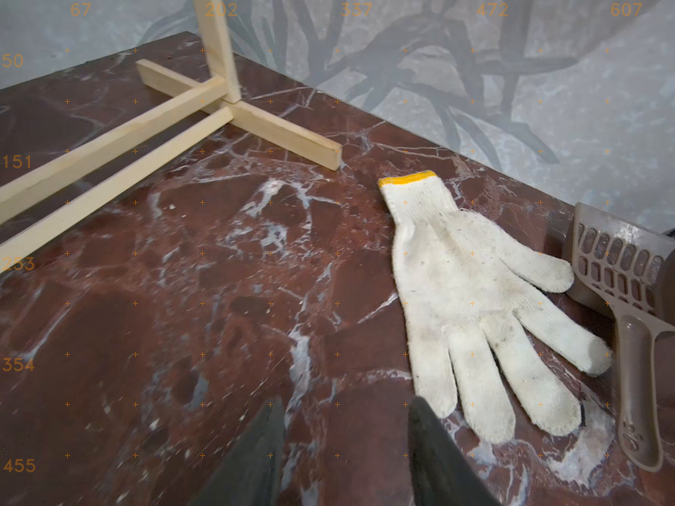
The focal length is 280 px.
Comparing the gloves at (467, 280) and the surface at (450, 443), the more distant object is the gloves at (467, 280).
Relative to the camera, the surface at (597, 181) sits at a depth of 334 mm.
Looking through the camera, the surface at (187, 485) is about 146 mm away.
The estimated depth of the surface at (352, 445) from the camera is 161 mm.
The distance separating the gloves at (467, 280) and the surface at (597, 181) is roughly 259 mm.
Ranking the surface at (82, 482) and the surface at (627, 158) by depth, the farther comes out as the surface at (627, 158).
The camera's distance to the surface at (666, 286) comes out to 230 mm.
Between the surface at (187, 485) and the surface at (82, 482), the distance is 51 mm.
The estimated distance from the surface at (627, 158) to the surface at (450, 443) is 401 mm.
